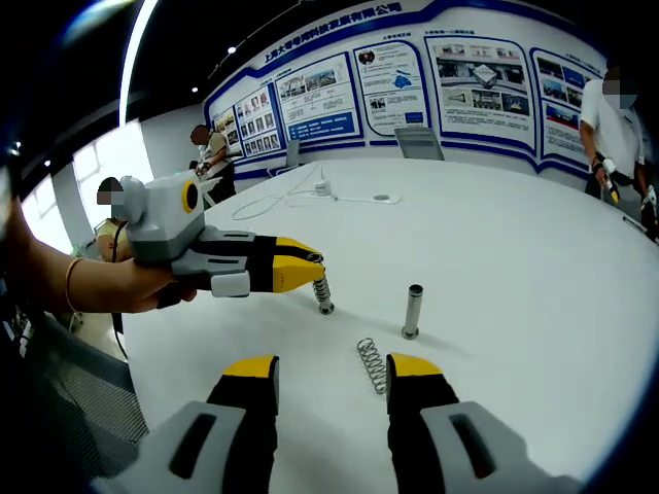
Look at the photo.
### Going by depth from the camera, is the spot at pixel (207, 255) the nearer one relative to the spot at pixel (483, 241)?
A. Yes
B. No
A

### Can you measure the spot at pixel (207, 255) to the spot at pixel (177, 126)?
A. 196 inches
B. 933 inches
C. 428 inches
A

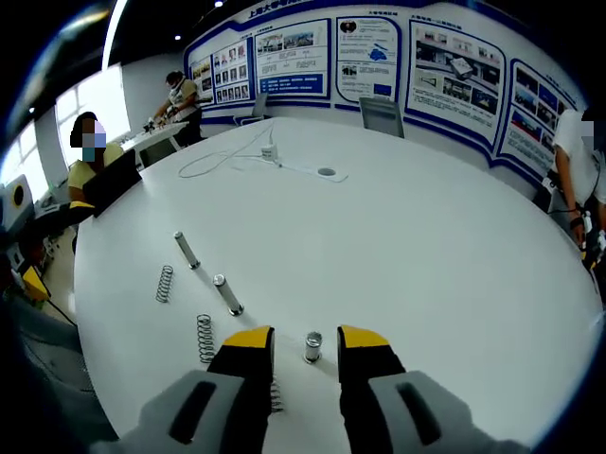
### Going by depth from the camera, is the spot at pixel (277, 64) the nearer one relative to the spot at pixel (311, 365)?
A. Yes
B. No
B

### Can you measure the spot at pixel (311, 365) to the spot at pixel (150, 148)?
A. 101 inches
B. 191 inches
C. 53 inches
D. 28 inches
A

